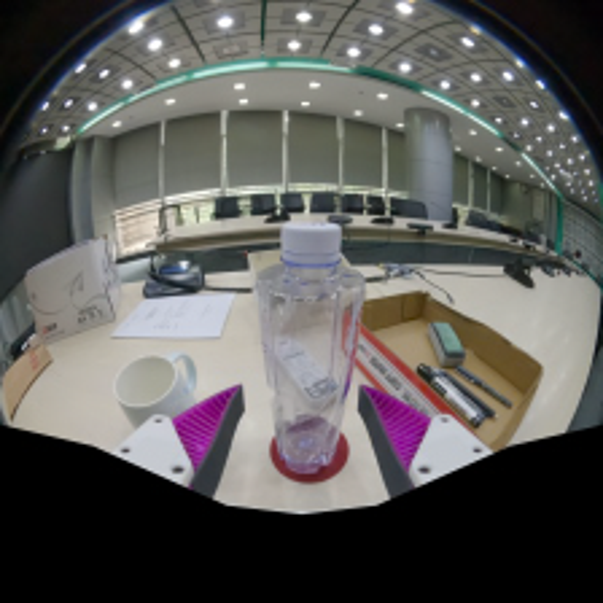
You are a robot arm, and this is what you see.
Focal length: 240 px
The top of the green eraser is 3.8 cm above the work surface.
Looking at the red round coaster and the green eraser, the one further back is the green eraser.
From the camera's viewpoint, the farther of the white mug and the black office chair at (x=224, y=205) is the black office chair.
